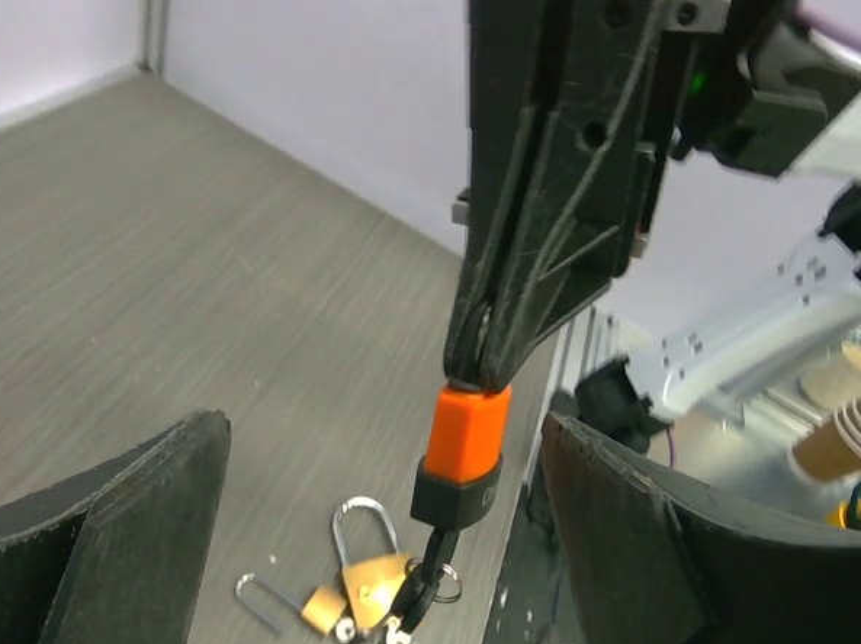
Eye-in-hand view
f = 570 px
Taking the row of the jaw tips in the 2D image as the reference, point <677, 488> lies below it.
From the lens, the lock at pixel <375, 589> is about 460 millimetres away.
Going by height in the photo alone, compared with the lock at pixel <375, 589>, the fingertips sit higher.
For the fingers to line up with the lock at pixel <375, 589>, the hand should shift 14 millimetres to the left.
